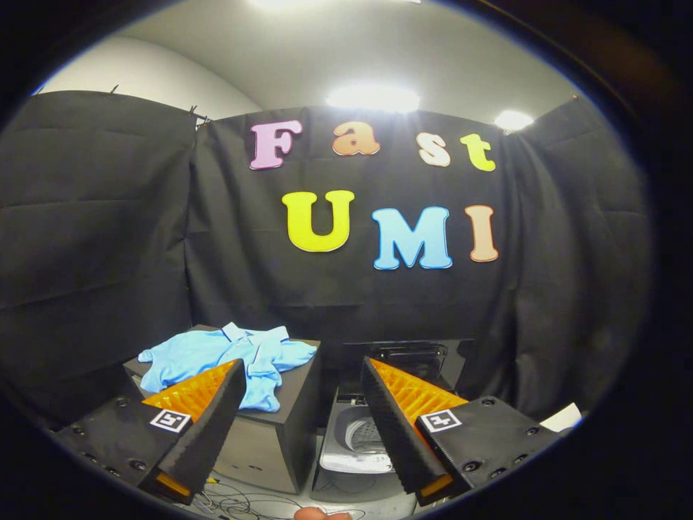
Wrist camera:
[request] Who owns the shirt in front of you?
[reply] I can't tell who owns the shirt from this photo.
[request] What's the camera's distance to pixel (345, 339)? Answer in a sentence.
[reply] The estimated depth of pixel (345, 339) from the camera is 104.4 centimeters.
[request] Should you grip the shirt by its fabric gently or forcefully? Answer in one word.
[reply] Gently
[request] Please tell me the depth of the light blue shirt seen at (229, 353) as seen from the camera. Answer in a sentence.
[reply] The light blue shirt seen at (229, 353) is at a depth of 38.2 centimeters.
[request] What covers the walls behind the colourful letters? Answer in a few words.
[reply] Black fabric curtains
